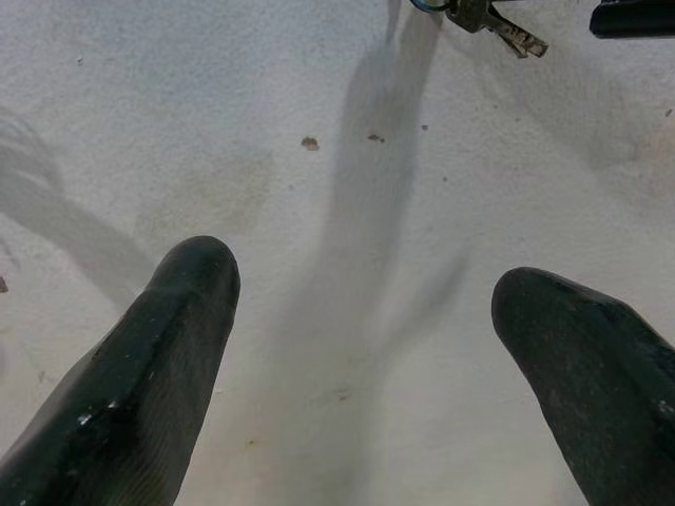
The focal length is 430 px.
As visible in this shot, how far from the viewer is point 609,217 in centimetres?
27.5

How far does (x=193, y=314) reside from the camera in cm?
7.2

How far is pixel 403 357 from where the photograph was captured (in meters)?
0.305

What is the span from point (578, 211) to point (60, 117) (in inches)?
11.51

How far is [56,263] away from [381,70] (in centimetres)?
19.5

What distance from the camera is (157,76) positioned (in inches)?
7.55

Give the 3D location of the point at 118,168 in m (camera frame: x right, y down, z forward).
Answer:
(-0.106, -0.040, 0.207)

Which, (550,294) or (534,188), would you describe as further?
(534,188)

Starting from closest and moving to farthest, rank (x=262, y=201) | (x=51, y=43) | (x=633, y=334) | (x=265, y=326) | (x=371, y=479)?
(x=633, y=334) < (x=51, y=43) < (x=262, y=201) < (x=265, y=326) < (x=371, y=479)

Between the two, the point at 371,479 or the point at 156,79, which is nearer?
the point at 156,79

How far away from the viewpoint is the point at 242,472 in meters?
0.329

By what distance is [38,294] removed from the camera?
0.229m

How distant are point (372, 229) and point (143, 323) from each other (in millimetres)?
193

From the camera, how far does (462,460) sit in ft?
1.237

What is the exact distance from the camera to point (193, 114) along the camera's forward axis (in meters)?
0.202

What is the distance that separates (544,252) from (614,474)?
23.6cm

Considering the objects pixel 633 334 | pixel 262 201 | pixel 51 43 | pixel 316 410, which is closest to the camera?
pixel 633 334

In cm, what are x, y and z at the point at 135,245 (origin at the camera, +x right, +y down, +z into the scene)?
(-10.7, -0.3, 22.7)

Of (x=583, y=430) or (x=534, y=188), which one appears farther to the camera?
(x=534, y=188)

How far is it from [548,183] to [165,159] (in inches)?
8.60

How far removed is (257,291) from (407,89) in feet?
0.464

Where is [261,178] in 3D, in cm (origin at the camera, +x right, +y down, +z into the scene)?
(-3.9, -3.8, 22.3)

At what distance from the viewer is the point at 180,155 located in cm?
21.0
